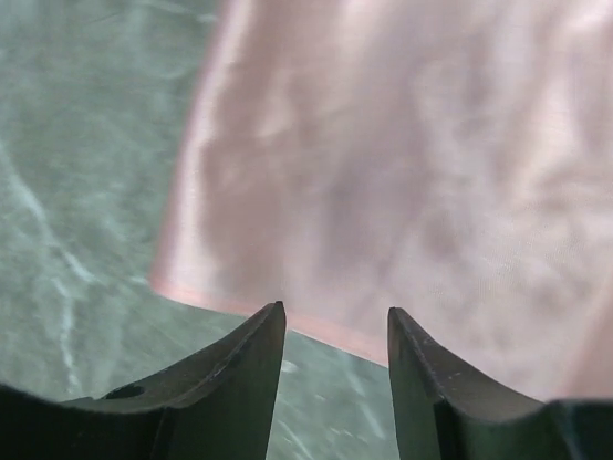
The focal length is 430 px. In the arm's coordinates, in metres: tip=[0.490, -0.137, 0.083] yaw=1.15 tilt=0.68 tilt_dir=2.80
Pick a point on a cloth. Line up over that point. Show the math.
Cloth: pixel (478, 164)
Spot straight below the gripper: (351, 272)
Error right in the image ≈ 0.059 m
Error up in the image ≈ 0.054 m
Image right, in the arm's axes = (cos(yaw), sin(yaw)) = (cos(1.15), sin(1.15)) = (0.408, 0.913)
Image up, in the arm's axes = (-sin(yaw), cos(yaw)) = (-0.913, 0.408)
Move = error right × image right + error up × image up = 0.059 × (0.408, 0.913) + 0.054 × (-0.913, 0.408) = (-0.025, 0.076) m
Goal = tip + move = (0.490, -0.137) + (-0.025, 0.076) = (0.465, -0.061) m
Length of the move = √((-0.025)² + 0.076²) = 0.080 m
Lined up before moving (within 0.02 m)? 0.080 ≥ 0.02, so no
